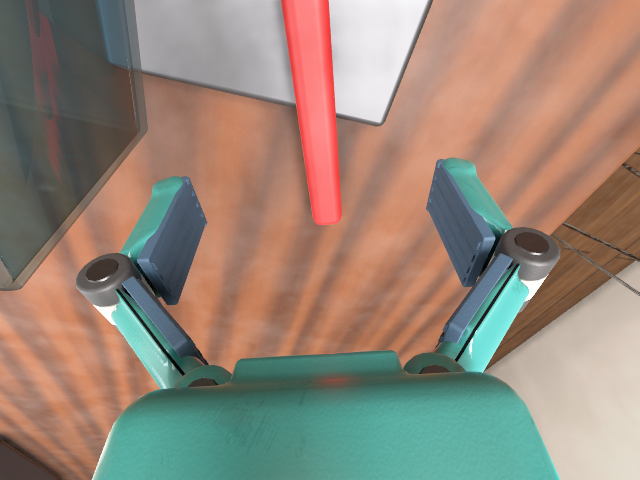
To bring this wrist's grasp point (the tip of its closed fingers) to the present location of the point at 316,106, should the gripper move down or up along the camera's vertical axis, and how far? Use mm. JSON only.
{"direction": "up", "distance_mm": 53}

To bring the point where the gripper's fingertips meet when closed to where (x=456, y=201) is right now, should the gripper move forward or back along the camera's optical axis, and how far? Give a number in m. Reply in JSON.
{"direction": "back", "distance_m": 0.025}

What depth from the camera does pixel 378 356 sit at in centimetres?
6.3

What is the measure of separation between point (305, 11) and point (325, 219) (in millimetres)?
125

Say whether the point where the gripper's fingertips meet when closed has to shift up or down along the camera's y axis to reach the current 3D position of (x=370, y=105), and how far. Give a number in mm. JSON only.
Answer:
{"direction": "up", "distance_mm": 60}

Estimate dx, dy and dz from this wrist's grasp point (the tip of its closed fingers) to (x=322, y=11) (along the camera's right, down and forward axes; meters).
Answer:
(0.004, -0.084, 0.013)

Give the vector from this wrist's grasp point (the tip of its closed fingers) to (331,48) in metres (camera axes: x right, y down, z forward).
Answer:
(0.008, -0.076, 0.029)

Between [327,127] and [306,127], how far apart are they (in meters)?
0.012

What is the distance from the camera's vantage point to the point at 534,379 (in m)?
1.909

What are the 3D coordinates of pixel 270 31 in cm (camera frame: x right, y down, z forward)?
(-2.5, -10.6, 16.5)

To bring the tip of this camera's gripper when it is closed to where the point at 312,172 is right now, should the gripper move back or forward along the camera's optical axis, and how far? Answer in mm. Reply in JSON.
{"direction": "forward", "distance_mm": 73}

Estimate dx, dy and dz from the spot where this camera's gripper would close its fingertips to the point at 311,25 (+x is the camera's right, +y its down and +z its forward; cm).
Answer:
(-0.2, -8.0, 1.6)

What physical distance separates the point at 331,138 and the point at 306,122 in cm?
1.8

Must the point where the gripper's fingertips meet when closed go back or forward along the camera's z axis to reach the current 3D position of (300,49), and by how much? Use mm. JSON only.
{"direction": "forward", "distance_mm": 23}

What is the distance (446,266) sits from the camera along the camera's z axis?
312 millimetres

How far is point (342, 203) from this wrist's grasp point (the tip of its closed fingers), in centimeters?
12.1

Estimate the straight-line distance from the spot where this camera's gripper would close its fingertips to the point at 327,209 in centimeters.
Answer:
9.4

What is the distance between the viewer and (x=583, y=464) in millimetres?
1585

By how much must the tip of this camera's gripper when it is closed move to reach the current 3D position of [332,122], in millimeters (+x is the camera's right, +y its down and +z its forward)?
(10, -47, 52)

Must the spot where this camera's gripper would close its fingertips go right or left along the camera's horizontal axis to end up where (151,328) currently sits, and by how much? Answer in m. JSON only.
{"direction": "left", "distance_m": 0.039}
